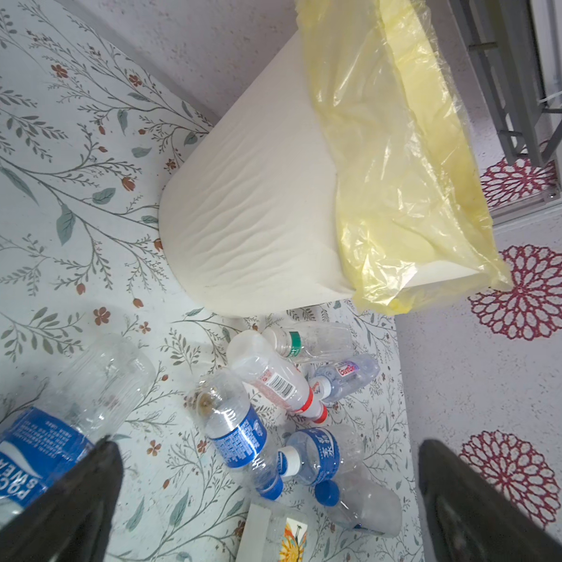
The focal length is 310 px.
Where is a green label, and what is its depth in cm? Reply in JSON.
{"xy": [296, 336], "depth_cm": 46.3}
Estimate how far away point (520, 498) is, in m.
0.622
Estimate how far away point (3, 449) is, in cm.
20.6
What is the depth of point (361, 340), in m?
0.686
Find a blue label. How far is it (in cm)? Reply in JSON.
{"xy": [40, 447], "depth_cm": 21.1}
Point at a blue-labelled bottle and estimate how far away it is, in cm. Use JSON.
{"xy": [230, 422], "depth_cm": 33.2}
